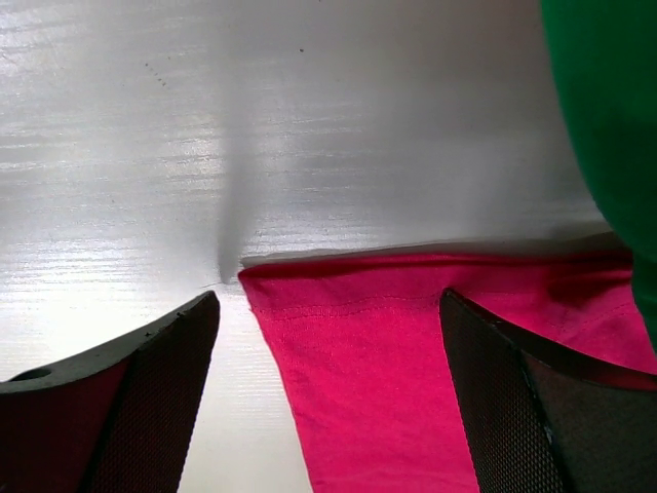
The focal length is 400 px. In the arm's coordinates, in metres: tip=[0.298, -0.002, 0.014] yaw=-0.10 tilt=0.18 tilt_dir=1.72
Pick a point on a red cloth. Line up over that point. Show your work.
Red cloth: pixel (350, 326)
Spot straight below the gripper: (327, 295)
Offset right in the image ≈ 0.009 m
Offset up in the image ≈ -0.018 m
Image right, in the arm's axes = (cos(yaw), sin(yaw)) = (cos(-0.10), sin(-0.10)) = (0.995, -0.100)
Image up, in the arm's axes = (-sin(yaw), cos(yaw)) = (0.100, 0.995)
Move = offset right · image right + offset up · image up = 0.009 · (0.995, -0.100) + (-0.018) · (0.100, 0.995) = (0.007, -0.019) m
Goal = tip + move = (0.298, -0.002) + (0.007, -0.019) = (0.305, -0.021) m
Length of the move = √(0.007² + (-0.019)²) = 0.02025 m
Already lined up (within 0.02 m)? 0.02025 ≥ 0.02, so no
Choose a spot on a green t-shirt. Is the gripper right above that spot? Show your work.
Green t-shirt: pixel (601, 40)
Spot straight below the gripper: (327, 295)
Offset right in the image ≈ 0.060 m
Offset up in the image ≈ 0.088 m
Image right, in the arm's axes = (cos(yaw), sin(yaw)) = (cos(-0.10), sin(-0.10)) = (0.995, -0.100)
Image up, in the arm's axes = (-sin(yaw), cos(yaw)) = (0.100, 0.995)
Move = offset right · image right + offset up · image up = 0.060 · (0.995, -0.100) + 0.088 · (0.100, 0.995) = (0.068, 0.082) m
Goal = tip + move = (0.298, -0.002) + (0.068, 0.082) = (0.366, 0.080) m
Length of the move = √(0.068² + 0.082²) = 0.107 m
Lined up (within 0.02 m)? 0.107 ≥ 0.02, so no
